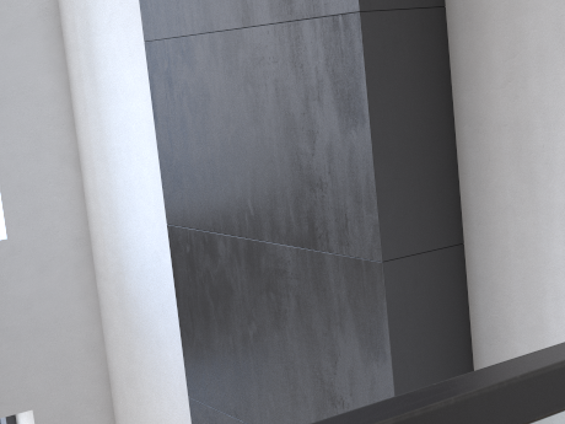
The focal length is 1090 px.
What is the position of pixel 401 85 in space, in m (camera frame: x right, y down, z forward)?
(0.35, -0.38, 3.23)

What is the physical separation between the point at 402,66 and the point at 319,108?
12.3 inches

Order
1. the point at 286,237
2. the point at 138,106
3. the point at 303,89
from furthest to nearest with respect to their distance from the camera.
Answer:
1. the point at 138,106
2. the point at 286,237
3. the point at 303,89

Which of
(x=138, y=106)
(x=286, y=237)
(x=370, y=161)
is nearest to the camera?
(x=370, y=161)

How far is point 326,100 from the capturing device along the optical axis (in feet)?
11.0

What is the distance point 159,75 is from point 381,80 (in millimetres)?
1402

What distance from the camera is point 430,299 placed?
131 inches

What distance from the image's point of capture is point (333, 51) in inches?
129

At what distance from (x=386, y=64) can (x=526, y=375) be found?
227 cm

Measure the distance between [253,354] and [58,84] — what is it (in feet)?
8.54

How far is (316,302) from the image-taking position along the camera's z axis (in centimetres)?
360

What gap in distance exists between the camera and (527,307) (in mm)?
3180

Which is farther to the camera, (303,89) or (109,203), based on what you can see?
(109,203)

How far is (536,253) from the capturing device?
10.2 feet

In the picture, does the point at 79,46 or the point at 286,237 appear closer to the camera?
the point at 286,237

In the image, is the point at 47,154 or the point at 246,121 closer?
the point at 246,121

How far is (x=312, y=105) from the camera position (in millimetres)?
3425

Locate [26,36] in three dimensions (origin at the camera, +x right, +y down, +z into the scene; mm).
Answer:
(-1341, -927, 5965)

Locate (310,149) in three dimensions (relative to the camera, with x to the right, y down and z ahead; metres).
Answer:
(0.09, -0.20, 3.48)

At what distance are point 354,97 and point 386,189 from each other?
288 mm

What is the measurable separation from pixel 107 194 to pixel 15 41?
937 millimetres

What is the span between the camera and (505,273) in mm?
3242

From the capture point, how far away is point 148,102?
5.26 metres
